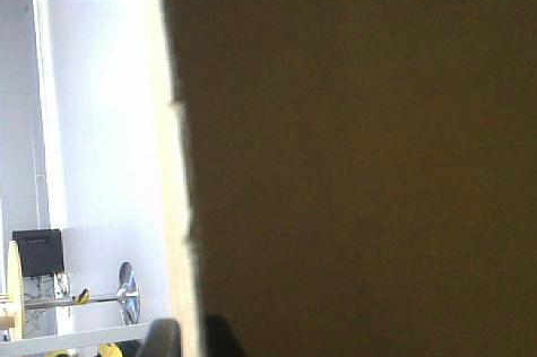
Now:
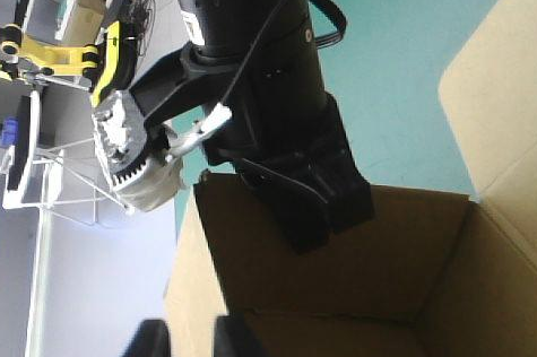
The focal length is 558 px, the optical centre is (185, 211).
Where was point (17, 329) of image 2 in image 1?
[31, 110]
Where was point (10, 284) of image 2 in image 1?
[15, 63]
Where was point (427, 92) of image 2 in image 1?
out of view
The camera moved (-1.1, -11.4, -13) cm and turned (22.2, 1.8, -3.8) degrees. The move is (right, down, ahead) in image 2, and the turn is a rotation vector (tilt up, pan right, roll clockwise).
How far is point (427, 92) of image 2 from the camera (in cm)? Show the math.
In image 1: out of view, so can't triangulate
Depth by eye: about 43.4 cm
